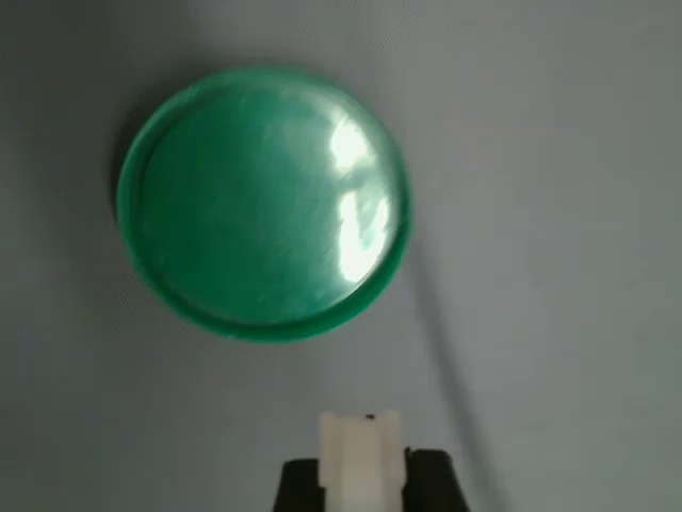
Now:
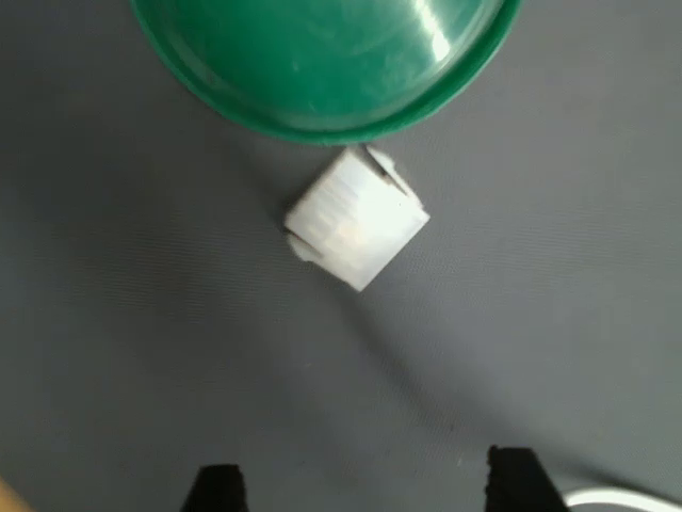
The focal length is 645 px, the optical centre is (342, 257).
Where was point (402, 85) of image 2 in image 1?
[294, 312]
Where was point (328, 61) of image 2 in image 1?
[248, 286]
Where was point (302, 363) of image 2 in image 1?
[173, 467]
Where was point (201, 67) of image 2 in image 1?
[159, 267]
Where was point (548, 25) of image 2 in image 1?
[399, 296]
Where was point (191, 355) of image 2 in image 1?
[91, 446]
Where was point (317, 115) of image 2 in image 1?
[231, 315]
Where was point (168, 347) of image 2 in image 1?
[76, 436]
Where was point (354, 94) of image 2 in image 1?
[260, 309]
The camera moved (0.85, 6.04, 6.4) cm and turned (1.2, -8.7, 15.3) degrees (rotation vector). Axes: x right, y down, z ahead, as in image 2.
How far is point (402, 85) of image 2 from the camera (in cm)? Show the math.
Same point in image 1: (294, 312)
Lens distortion: small
With the camera's turn undone = (294, 312) rotated by (-1.2, 8.7, -15.3) degrees = (409, 323)
Disparity in y = 323 - 85 = 238 px
Pixels from centre = 323 - 257 = 66 px
Depth = (focal length * move down - pixels from centre * move ahead) / disparity = (645 * 6.04 - 66 * 6.4) / 238 = (3895.8 - 422.4) / 238 = 3473.4 / 238 = 14.6 cm
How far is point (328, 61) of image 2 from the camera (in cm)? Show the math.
Same point in image 1: (248, 286)
Lens distortion: small
With the camera's turn undone = (248, 286) rotated by (-1.2, 8.7, -15.3) degrees = (358, 310)
Disparity in y = 310 - 61 = 249 px
Pixels from centre = 310 - 257 = 53 px
Depth = (focal length * move down - pixels from centre * move ahead) / disparity = (645 * 6.04 - 53 * 6.4) / 249 = (3895.8 - 339.2) / 249 = 3556.6 / 249 = 14.3 cm
